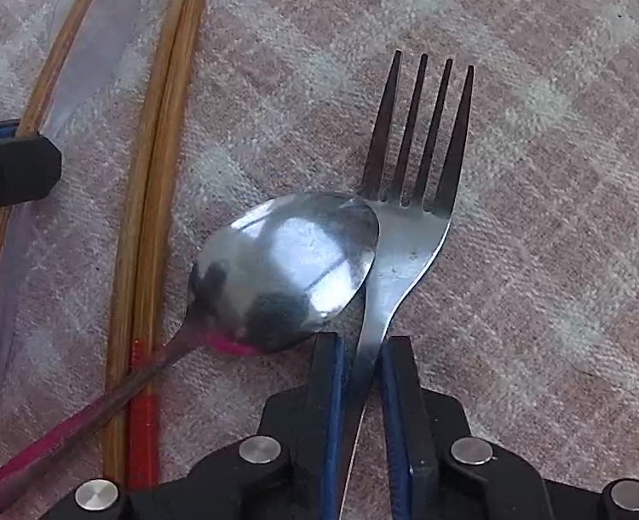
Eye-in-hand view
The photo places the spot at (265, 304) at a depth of 5 inches.
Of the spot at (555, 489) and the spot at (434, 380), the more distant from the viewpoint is the spot at (434, 380).
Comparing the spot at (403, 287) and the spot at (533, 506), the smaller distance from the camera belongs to the spot at (533, 506).
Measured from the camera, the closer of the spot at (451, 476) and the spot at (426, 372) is the spot at (451, 476).
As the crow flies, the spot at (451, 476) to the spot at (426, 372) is 2 inches.
